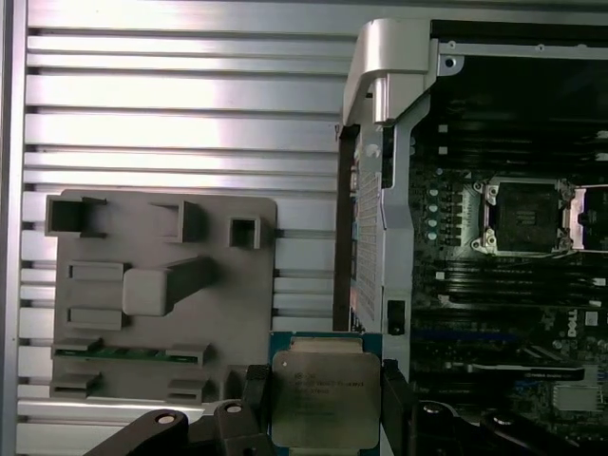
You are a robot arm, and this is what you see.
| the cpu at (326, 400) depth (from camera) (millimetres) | 147 |
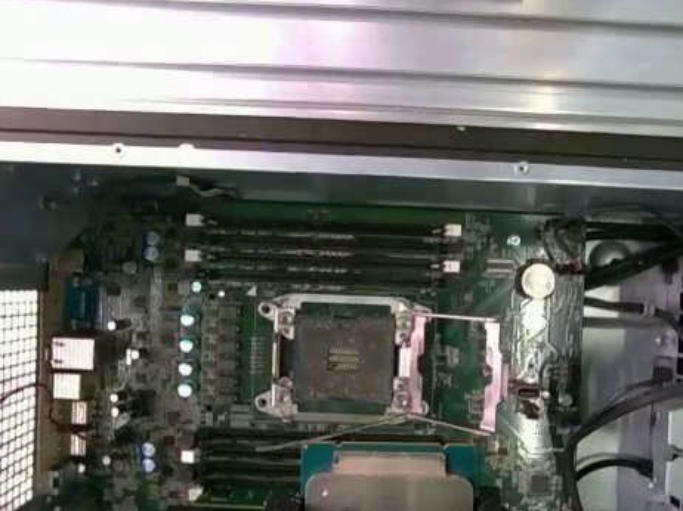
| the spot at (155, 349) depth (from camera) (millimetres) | 347 |
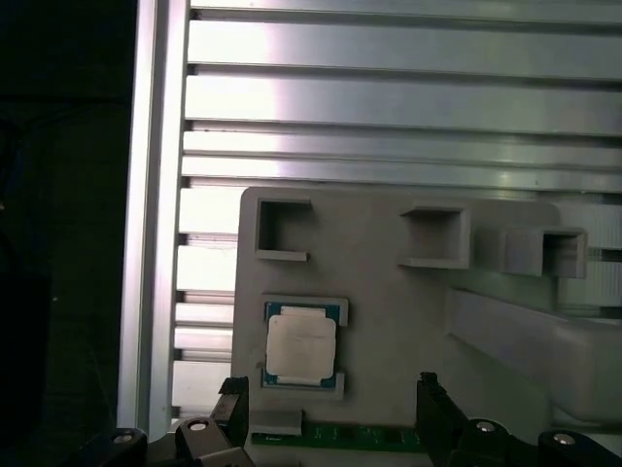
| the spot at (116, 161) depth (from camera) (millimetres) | 1112 |
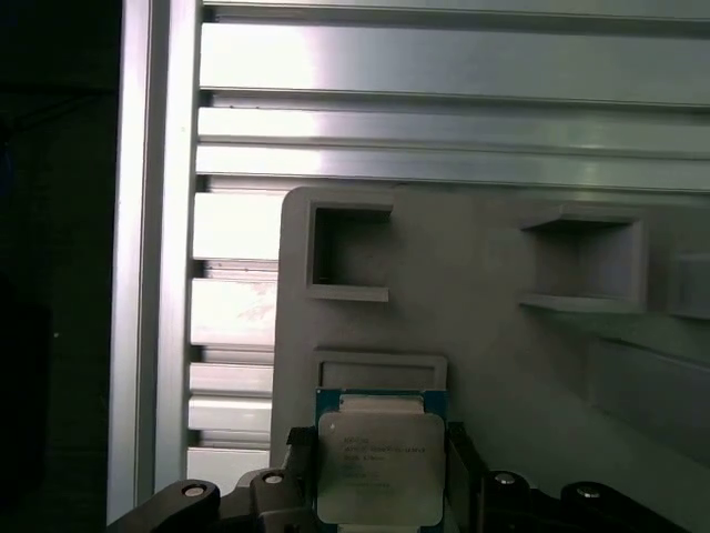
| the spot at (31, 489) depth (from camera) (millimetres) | 1027 |
